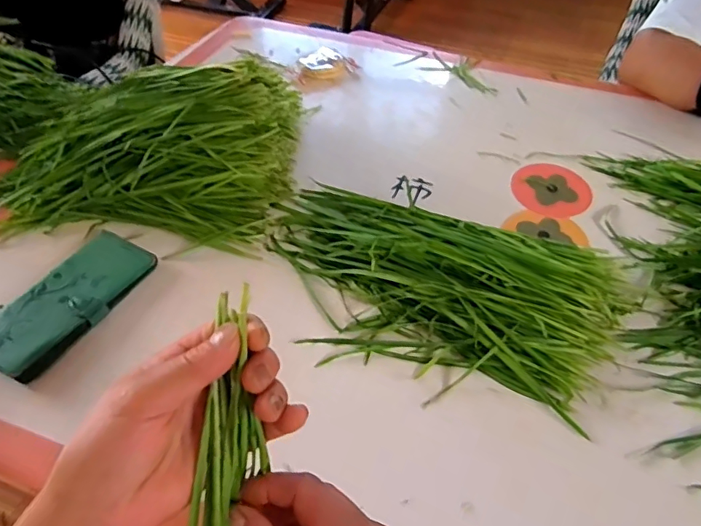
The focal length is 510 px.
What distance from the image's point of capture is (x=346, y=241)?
530 mm

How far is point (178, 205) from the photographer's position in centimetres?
55.5

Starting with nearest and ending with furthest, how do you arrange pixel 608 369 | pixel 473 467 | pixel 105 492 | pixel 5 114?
pixel 105 492, pixel 473 467, pixel 608 369, pixel 5 114

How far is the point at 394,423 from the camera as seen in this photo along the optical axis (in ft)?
1.40

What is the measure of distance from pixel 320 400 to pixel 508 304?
0.19 m

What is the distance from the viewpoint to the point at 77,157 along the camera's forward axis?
1.820ft

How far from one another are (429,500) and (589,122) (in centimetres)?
57.0

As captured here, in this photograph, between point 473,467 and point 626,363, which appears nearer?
point 473,467

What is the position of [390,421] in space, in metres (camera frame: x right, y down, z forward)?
(0.034, 0.133, 0.429)

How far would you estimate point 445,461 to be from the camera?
15.96 inches

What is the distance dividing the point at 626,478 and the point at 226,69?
1.733 ft

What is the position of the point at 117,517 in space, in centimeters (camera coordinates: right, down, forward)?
(-10.8, 11.8, 24.0)

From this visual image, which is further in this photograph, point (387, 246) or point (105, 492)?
point (387, 246)

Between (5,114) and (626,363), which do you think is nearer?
(626,363)

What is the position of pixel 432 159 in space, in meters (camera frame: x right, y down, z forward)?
(0.106, -0.132, 0.655)

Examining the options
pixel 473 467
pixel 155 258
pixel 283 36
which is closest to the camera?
pixel 473 467

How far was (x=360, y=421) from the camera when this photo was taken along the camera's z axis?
0.43m

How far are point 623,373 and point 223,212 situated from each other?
42.7cm

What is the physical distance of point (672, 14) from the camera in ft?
2.52

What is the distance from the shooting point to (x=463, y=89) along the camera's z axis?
2.522 feet

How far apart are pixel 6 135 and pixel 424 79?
582 millimetres

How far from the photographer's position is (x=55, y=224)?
1.850 ft

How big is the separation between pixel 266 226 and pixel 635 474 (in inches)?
16.15
